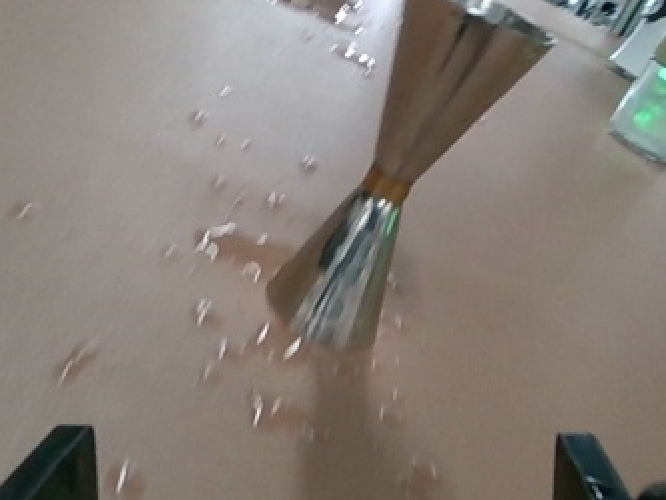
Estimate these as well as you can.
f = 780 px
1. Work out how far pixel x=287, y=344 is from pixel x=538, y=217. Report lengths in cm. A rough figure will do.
Best guess: 25 centimetres.
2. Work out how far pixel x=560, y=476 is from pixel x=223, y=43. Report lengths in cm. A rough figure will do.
Best guess: 39 centimetres.
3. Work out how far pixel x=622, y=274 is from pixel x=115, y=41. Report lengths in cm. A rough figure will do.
Best guess: 30 centimetres.
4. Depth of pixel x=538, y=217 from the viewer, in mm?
Looks like 452 millimetres.
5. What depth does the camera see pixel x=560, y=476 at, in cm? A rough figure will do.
15 centimetres, roughly.
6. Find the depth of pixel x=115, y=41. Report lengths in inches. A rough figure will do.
Looks like 16 inches.
